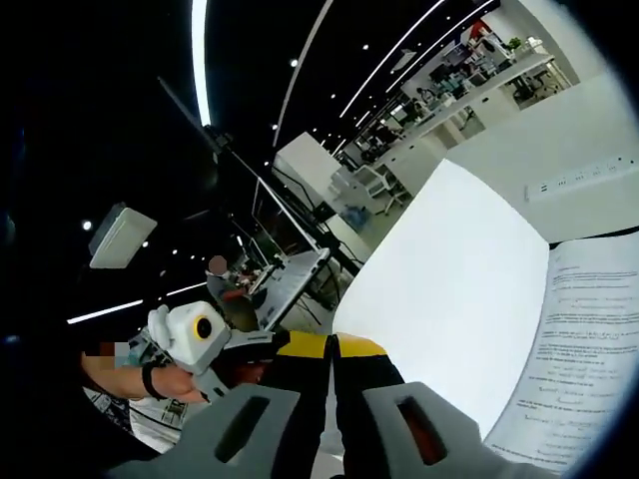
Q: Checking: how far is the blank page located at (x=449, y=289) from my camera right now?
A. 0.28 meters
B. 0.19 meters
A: A. 0.28 meters
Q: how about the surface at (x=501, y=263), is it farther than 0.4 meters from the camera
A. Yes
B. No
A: B. No
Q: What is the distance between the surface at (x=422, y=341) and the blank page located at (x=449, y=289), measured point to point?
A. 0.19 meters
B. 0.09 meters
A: B. 0.09 meters
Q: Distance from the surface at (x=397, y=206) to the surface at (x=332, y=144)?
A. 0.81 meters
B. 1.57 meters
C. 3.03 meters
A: C. 3.03 meters
